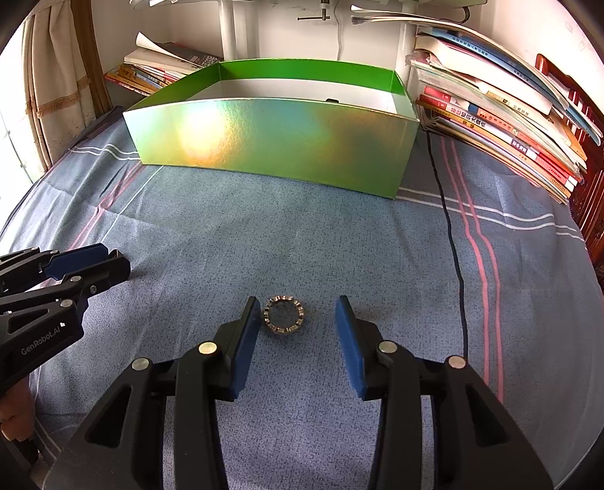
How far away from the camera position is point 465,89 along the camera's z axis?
18.9 centimetres

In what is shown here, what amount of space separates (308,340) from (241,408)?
51mm

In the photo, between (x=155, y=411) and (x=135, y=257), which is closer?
(x=155, y=411)

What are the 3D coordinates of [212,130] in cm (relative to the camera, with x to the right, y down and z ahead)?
(-7.3, -9.4, 16.8)

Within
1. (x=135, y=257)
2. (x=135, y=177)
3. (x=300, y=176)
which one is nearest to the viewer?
(x=135, y=257)

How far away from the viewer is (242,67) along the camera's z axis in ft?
0.916

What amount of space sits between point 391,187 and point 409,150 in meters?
0.036

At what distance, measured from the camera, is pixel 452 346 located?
0.110m

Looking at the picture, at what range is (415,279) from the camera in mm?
139

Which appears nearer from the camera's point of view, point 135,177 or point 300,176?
point 300,176

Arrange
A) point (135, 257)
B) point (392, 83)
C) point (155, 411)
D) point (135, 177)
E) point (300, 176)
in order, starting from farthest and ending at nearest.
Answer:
point (392, 83)
point (135, 177)
point (300, 176)
point (135, 257)
point (155, 411)

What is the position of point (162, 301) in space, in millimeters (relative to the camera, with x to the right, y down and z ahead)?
(-87, 36, 128)

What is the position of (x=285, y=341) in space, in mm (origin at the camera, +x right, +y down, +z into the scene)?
(-8, 51, 117)

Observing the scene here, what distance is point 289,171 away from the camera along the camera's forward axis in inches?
7.40

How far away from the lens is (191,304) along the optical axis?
12.9cm

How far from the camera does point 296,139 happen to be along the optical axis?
161 millimetres

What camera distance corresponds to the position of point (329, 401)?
0.322 ft

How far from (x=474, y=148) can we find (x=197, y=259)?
332 millimetres

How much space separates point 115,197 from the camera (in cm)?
19.1

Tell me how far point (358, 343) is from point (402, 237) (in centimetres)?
10.4

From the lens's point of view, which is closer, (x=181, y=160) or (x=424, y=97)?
(x=181, y=160)

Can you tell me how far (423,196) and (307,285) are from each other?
0.133 meters

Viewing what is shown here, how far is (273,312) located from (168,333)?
0.211 ft
